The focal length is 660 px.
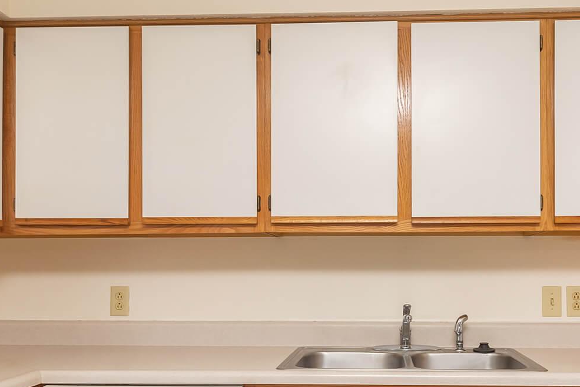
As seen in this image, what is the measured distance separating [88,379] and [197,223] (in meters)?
0.63

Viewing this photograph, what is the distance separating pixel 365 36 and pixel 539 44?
586mm

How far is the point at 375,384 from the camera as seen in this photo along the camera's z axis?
192cm

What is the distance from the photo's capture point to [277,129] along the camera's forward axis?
2.31 m

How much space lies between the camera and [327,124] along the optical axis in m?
2.28

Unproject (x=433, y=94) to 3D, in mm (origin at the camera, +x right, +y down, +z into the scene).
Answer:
(493, -329, 2247)

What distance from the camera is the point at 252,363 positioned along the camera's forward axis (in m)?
2.11

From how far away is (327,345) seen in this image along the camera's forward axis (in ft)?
8.05

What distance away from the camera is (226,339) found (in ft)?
8.23

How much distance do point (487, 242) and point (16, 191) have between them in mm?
1714

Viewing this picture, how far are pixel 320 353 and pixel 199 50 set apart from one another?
3.80 feet

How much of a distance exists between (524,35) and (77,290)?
1907 mm

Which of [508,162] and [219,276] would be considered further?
[219,276]

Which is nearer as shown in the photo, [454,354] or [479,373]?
[479,373]

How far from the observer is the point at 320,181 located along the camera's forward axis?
2268 millimetres

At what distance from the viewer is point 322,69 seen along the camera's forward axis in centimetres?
230

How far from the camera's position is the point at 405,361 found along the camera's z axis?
2309 millimetres

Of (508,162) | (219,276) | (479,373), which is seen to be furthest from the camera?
(219,276)

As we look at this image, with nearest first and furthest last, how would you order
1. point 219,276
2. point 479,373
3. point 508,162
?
point 479,373, point 508,162, point 219,276

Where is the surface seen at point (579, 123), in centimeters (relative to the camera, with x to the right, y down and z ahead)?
(98, -23, 217)

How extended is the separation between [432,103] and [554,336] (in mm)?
984

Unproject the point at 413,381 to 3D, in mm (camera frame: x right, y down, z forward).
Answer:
(373, 565, 1900)
